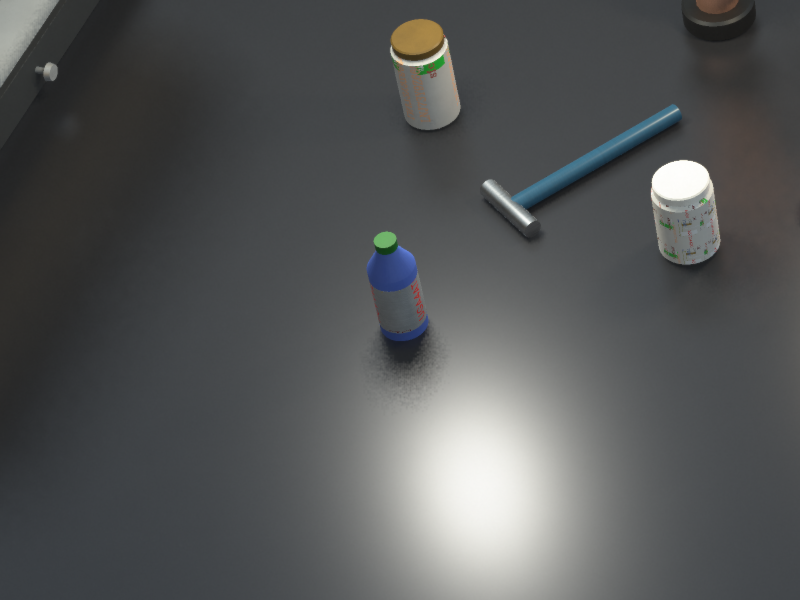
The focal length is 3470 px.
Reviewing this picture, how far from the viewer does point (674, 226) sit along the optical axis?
14.983 feet

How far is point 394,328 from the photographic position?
4.593 meters

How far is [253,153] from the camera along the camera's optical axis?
4916mm

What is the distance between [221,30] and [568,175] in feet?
2.155

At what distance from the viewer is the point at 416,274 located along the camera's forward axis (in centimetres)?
455.4

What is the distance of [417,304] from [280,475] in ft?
0.987

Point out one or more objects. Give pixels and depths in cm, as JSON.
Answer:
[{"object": "jar", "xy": [424, 74], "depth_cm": 480.8}]

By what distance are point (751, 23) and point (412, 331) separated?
728 mm

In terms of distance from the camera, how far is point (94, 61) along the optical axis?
5.114 m

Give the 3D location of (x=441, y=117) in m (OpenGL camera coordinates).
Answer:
(0.058, 0.256, -4.869)

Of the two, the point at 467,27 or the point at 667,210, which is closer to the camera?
the point at 667,210

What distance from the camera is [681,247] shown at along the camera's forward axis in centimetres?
459.2

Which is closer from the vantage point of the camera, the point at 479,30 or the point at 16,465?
the point at 16,465

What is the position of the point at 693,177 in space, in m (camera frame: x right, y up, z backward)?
(0.386, 0.161, -4.558)

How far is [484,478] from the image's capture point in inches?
173.75

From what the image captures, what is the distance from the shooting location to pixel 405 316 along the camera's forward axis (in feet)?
15.014

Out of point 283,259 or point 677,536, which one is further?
point 283,259

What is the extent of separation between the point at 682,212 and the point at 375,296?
0.418m
